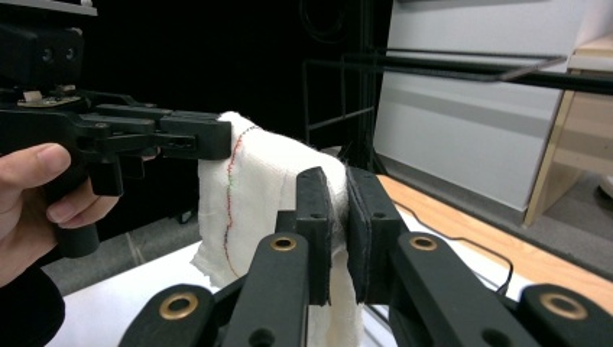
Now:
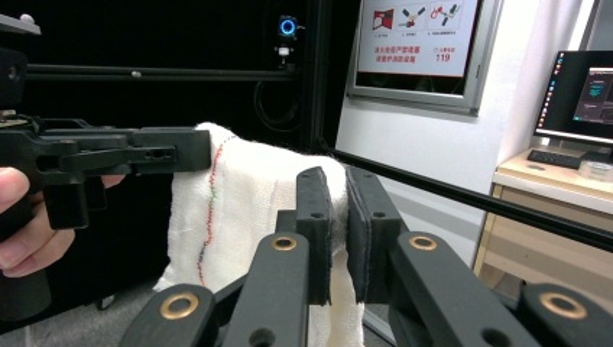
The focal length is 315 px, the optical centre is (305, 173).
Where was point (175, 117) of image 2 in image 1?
[226, 34]
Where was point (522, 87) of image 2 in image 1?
out of view
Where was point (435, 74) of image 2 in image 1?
out of view
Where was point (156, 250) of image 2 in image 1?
hidden
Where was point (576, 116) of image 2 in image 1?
out of view
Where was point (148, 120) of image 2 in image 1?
[202, 38]
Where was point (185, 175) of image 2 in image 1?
moved
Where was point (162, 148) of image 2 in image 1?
moved
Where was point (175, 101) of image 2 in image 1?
[224, 17]
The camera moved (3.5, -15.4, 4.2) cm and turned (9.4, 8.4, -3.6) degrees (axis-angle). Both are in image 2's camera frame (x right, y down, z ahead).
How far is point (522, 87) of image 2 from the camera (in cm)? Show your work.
In image 1: out of view, so can't triangulate
Estimated depth ≈ 112.5 cm
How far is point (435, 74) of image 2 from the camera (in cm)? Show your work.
In image 1: out of view, so can't triangulate
Estimated depth ≈ 124.1 cm
